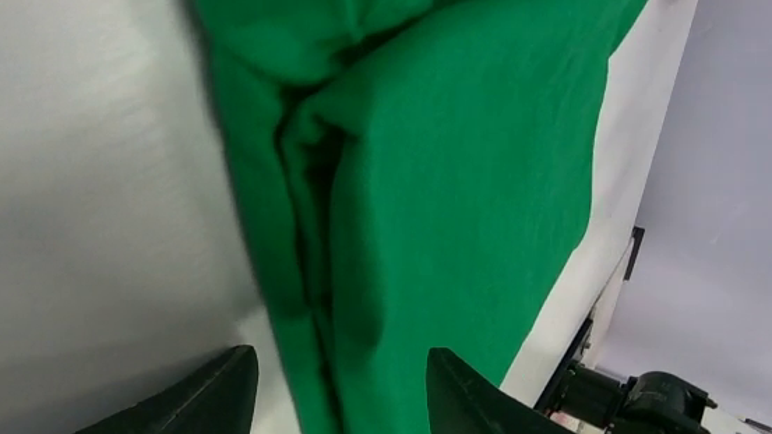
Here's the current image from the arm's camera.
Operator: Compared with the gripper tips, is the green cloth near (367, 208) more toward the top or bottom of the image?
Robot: The green cloth near (367, 208) is nearer the top of the image than the gripper tips.
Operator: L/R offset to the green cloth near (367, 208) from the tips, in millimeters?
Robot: Should be 7 millimetres to the right.
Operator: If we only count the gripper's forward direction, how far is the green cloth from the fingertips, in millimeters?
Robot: Approx. 11 millimetres.
